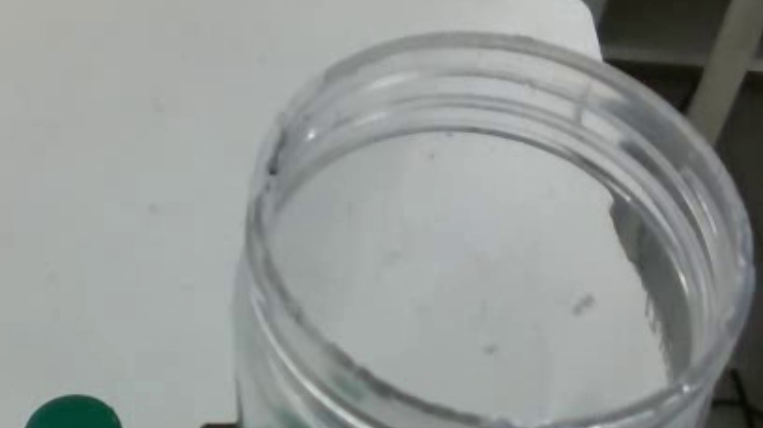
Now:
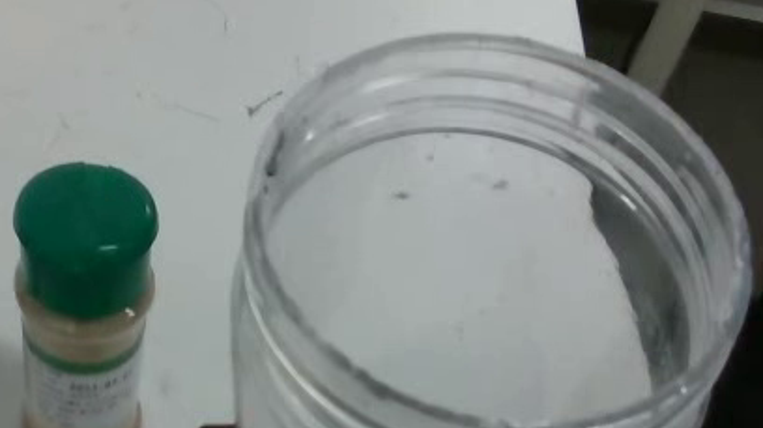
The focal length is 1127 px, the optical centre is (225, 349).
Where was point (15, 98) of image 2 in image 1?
[192, 291]
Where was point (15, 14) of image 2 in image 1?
[181, 218]
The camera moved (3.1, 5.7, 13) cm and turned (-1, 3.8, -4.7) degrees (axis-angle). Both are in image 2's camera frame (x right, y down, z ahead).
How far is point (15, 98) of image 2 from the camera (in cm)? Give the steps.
In image 1: (192, 291)
Lens distortion: small
Corrected for the turn = (192, 291) rotated by (1, -3.8, 4.7) degrees = (123, 265)
Parallax in y = 265 - 98 = 167 px
Pixels from centre = 265 - 349 = -84 px
Depth = (focal length × move down - pixels from centre × move ahead) / parallax = (1127 × 5.7 - (-84) × 13) / 167 = (6423.9 - (-1092)) / 167 = 7515.9 / 167 = 45.0 cm
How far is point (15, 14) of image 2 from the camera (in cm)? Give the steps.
In image 1: (181, 218)
Lens distortion: small
Corrected for the turn = (181, 218) rotated by (1, -3.8, 4.7) degrees = (118, 191)
Parallax in y = 191 - 14 = 177 px
Pixels from centre = 191 - 349 = -158 px
Depth = (focal length × move down - pixels from centre × move ahead) / parallax = (1127 × 5.7 - (-158) × 13) / 177 = (6423.9 - (-2054)) / 177 = 8477.9 / 177 = 47.9 cm
